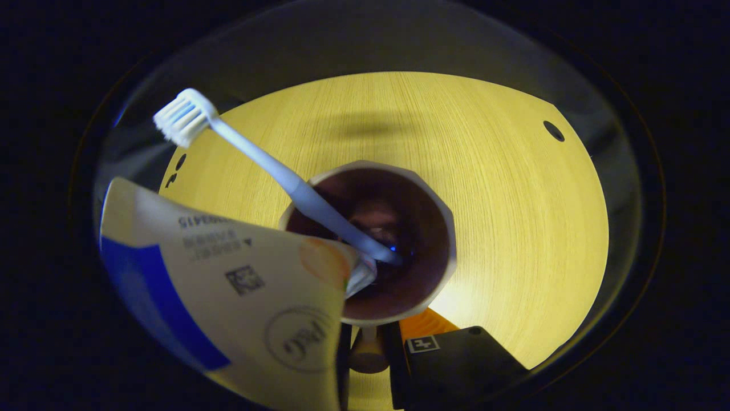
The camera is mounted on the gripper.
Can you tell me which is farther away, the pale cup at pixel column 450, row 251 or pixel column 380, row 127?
pixel column 380, row 127
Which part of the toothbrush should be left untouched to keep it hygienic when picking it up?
The bristles.
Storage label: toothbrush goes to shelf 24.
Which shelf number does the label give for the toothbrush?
The label says the toothbrush goes to shelf 24.
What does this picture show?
A toothbrush and a toothpaste-like tube with a P&G logo stand in a cup on a light wood-grain surface, seen from above through a wide-angle lens.
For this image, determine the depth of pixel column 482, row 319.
13.1 cm
